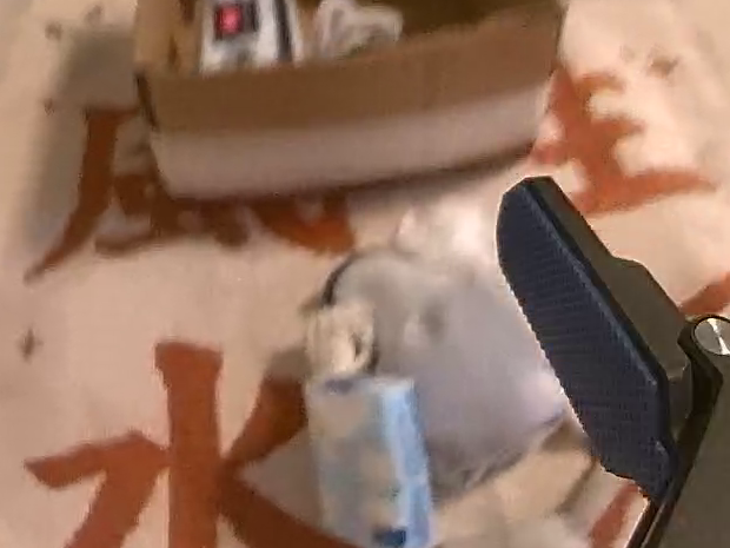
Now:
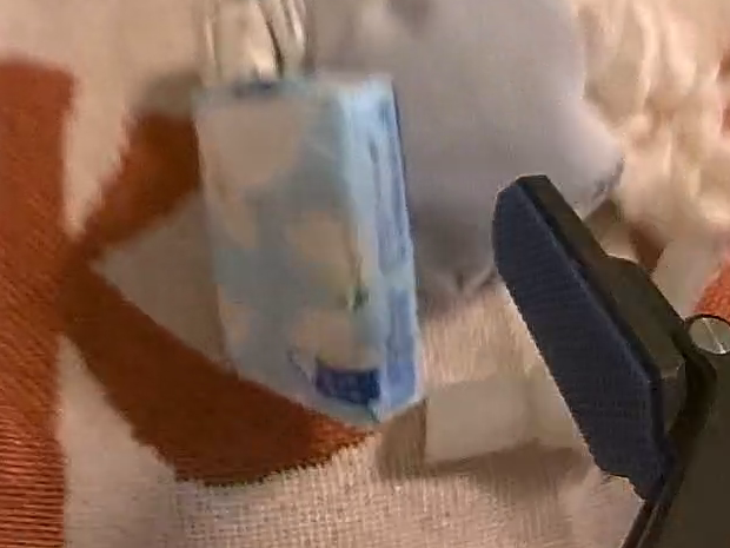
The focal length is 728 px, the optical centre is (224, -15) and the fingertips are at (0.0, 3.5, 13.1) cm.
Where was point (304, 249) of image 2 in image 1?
[366, 469]
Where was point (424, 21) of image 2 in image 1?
[441, 333]
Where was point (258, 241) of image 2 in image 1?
[341, 461]
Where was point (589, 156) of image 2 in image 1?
[543, 410]
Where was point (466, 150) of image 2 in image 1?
[466, 408]
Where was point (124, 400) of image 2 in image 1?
out of view
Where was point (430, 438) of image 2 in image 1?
out of view
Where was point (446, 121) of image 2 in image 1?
[452, 394]
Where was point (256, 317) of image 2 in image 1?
[340, 502]
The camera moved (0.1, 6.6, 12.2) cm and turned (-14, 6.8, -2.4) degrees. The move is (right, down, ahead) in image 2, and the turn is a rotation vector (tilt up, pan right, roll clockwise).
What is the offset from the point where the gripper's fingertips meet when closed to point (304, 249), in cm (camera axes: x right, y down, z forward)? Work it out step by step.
Same point in image 1: (366, 469)
Lens distortion: too large to triangulate
Depth by eye ≈ 13.4 cm
Right of the camera ≈ 1.5 cm
Down from the camera ≈ 5.1 cm
From the fingertips = (right, down, depth) - fingertips = (1.5, 5.1, 13.4) - (0.0, 3.5, 13.1) = (1.5, 1.6, 0.3) cm
Between the fingers? maybe
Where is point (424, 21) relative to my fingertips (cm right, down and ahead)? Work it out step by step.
Same point in image 1: (441, 333)
Lens distortion: too large to triangulate
Depth by eye ≈ 16.7 cm
Right of the camera = (x - centre x) · depth / focal length = (424 - 224) · 16.7 / 728 = 4.6 cm
Down from the camera = (y - centre y) · depth / focal length = (21 - (-15)) · 16.7 / 728 = 0.8 cm
From the fingertips = (right, down, depth) - fingertips = (4.6, 0.8, 16.7) - (0.0, 3.5, 13.1) = (4.6, -2.7, 3.6) cm
Between the fingers? no
